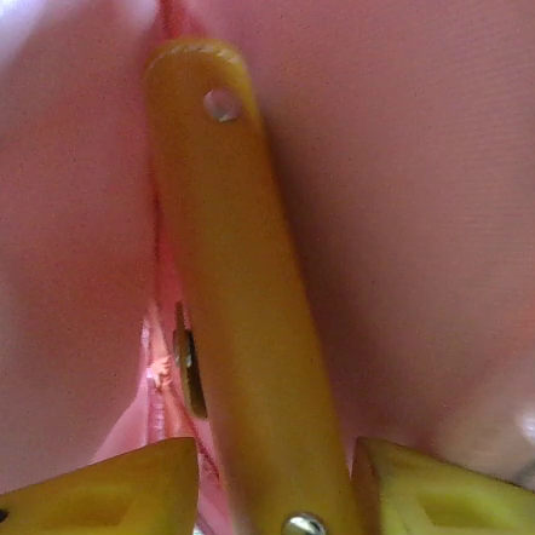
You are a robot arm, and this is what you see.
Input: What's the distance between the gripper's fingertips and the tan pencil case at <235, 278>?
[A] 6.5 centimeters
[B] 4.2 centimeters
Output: B
